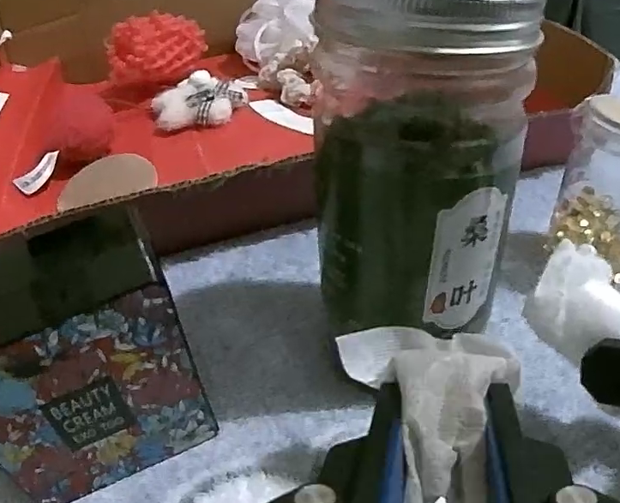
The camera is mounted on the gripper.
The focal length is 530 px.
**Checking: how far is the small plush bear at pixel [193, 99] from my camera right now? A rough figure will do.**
Somewhere near 31 cm.

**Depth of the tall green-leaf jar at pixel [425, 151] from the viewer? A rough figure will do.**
Estimated at 11 cm.

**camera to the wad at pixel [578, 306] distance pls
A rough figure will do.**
Around 13 cm.

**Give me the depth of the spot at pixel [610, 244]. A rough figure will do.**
It's about 18 cm away.

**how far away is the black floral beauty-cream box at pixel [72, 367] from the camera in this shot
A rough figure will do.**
I'd say 12 cm.

